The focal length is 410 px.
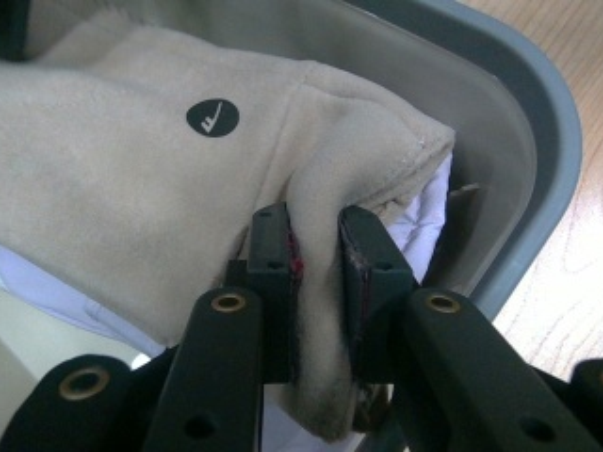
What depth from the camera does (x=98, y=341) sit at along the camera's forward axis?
7.10 inches

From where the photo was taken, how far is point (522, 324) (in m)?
0.164

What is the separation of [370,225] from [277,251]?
2.3 cm

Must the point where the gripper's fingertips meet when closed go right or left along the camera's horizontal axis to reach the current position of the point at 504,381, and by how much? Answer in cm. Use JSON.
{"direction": "right", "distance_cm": 2.5}

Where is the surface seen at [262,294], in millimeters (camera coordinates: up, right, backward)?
(-13, -7, -75)

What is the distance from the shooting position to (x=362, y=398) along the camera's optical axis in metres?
0.085

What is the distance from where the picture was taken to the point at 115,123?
0.118 metres

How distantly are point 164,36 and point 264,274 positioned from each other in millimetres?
117

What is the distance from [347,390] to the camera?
0.274 feet

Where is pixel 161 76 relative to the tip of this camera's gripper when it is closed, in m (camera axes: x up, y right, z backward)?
(0.058, -0.049, -0.021)

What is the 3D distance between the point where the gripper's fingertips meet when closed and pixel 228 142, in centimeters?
4.0

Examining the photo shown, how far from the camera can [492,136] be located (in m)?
0.117

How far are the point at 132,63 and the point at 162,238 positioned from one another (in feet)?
0.246

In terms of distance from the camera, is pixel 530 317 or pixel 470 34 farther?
pixel 530 317

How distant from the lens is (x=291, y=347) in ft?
0.261

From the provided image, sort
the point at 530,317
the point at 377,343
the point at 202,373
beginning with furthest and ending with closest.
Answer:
1. the point at 530,317
2. the point at 377,343
3. the point at 202,373

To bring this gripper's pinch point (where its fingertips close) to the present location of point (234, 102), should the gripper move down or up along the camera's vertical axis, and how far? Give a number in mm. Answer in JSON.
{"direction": "up", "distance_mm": 47}

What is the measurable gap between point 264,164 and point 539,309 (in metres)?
0.125

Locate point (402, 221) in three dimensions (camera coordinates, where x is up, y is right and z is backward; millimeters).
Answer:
(1, 27, -112)

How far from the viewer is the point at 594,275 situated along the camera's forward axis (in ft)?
0.548

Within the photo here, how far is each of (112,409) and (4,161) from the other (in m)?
0.087

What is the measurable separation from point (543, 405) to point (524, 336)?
128mm

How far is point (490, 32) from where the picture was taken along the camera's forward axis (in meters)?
0.100

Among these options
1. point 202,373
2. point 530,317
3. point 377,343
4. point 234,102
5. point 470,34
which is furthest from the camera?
point 530,317

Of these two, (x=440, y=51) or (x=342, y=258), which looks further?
(x=440, y=51)

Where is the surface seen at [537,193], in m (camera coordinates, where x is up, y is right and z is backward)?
(0.007, 0.052, -0.093)

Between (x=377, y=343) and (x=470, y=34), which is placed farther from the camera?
(x=470, y=34)
